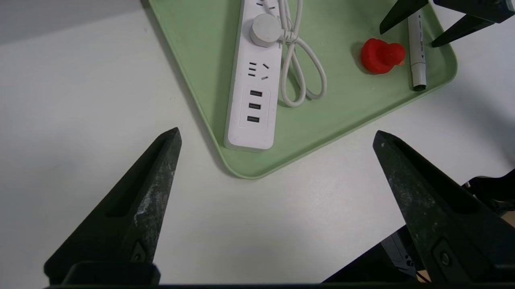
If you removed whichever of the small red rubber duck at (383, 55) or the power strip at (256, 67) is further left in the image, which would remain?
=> the small red rubber duck
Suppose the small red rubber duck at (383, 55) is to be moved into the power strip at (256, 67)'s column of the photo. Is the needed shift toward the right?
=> no
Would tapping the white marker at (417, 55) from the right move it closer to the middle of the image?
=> yes
